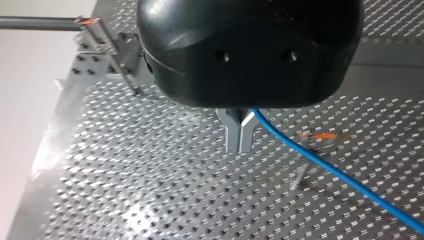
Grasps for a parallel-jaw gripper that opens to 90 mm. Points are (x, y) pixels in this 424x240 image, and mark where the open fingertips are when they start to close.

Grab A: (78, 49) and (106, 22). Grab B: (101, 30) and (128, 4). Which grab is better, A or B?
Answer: A

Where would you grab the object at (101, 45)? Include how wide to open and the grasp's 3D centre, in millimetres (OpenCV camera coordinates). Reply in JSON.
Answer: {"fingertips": [[84, 45], [110, 24]], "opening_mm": 47, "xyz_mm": [-161, -129, 416]}

